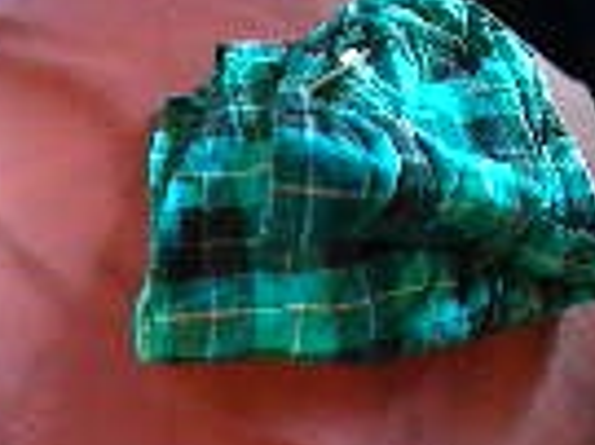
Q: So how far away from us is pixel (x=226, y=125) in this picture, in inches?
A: 8.1 inches
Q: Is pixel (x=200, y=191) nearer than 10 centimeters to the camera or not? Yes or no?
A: no
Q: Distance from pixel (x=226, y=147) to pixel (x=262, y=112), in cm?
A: 3.3 centimeters
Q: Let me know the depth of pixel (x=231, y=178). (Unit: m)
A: 0.198 meters
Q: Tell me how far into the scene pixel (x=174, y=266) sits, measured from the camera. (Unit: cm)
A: 16.3 centimeters
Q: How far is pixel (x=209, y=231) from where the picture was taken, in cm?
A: 18.2 centimeters
